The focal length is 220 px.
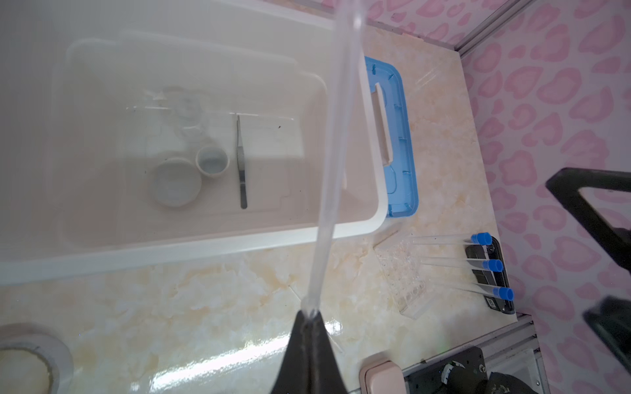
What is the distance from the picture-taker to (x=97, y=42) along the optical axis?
22.8 cm

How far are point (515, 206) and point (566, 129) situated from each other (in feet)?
0.628

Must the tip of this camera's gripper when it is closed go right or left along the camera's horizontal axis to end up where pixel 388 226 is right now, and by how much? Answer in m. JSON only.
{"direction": "right", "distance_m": 0.168}

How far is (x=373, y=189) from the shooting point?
24.8 centimetres

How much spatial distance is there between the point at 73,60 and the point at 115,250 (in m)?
0.205

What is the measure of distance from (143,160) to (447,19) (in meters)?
0.780

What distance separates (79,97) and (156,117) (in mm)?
102

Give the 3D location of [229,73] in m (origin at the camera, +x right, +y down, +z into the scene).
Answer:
(-0.103, -0.152, 0.293)

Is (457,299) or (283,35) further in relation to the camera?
(457,299)

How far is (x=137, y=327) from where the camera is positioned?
0.284 m

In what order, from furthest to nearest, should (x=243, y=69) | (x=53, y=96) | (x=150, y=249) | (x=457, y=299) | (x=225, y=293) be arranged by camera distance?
(x=457, y=299) → (x=225, y=293) → (x=243, y=69) → (x=53, y=96) → (x=150, y=249)

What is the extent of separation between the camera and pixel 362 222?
0.229m

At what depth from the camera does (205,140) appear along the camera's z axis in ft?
1.155

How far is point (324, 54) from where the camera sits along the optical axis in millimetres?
284

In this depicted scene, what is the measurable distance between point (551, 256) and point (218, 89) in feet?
2.612

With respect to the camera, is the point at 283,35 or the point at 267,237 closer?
the point at 267,237

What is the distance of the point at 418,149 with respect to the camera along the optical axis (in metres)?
0.523

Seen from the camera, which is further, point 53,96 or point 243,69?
point 243,69

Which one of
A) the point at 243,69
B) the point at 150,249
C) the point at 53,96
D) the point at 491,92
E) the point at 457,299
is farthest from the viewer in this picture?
the point at 491,92

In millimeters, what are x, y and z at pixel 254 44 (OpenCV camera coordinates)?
(-62, -167, 260)

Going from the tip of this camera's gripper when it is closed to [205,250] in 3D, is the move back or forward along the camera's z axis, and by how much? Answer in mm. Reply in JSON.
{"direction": "forward", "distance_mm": 79}

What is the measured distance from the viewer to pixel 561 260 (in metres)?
0.514

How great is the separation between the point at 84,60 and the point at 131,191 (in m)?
0.147

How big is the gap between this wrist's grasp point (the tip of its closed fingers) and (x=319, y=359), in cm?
2.8

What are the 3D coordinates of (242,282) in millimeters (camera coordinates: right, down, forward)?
(-99, 123, 337)

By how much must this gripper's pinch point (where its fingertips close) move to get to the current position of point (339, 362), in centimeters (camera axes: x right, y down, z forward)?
(5.5, 20.9, 27.4)

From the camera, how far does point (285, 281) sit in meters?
0.360
